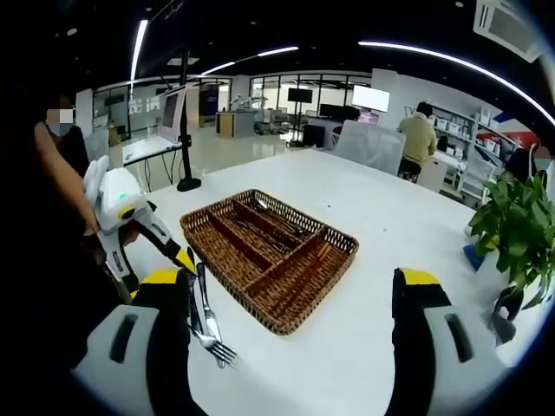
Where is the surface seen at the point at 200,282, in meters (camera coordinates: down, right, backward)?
(0.178, -0.171, -0.301)

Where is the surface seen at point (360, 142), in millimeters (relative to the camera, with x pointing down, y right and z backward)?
(-327, 473, -1096)

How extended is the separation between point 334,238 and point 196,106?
21.632 ft

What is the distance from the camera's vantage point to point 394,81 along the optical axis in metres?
3.865

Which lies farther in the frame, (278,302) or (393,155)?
(393,155)

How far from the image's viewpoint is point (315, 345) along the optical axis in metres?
0.215

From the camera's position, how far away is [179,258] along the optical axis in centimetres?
22.5

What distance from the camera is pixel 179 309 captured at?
0.199 feet

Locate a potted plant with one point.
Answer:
[520,230]

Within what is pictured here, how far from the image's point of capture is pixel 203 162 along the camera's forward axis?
3.201 m

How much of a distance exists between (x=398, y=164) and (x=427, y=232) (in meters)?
0.586

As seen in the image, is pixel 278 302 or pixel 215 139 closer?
pixel 278 302

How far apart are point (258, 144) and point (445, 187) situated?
167.07 inches

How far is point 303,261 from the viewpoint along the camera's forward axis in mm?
371

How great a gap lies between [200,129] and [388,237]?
6665 millimetres

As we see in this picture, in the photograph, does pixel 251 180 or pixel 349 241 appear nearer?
pixel 349 241

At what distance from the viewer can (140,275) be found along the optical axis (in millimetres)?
271

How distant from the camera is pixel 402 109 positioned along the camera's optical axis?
13.027 feet
